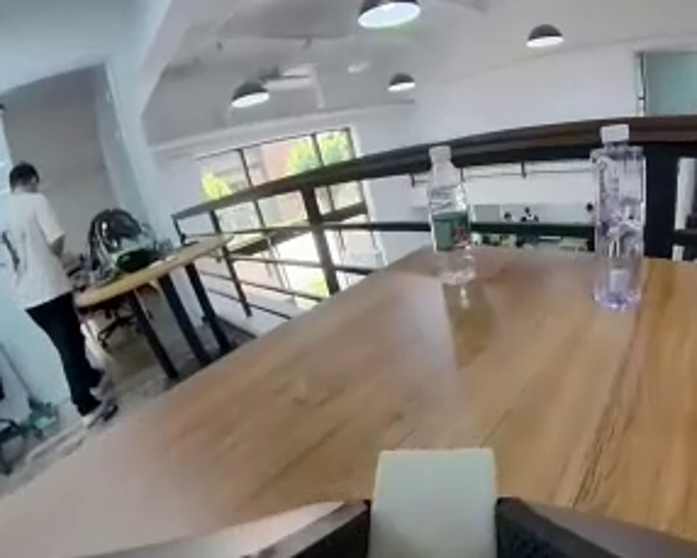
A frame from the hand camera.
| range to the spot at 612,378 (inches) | 10.9 |
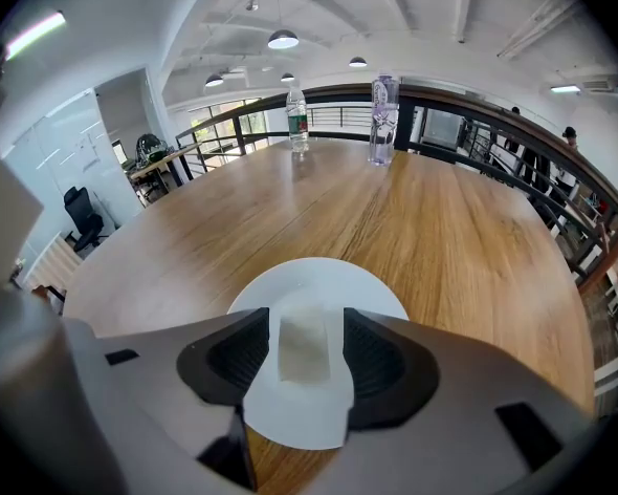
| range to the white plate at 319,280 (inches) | 5.3 |
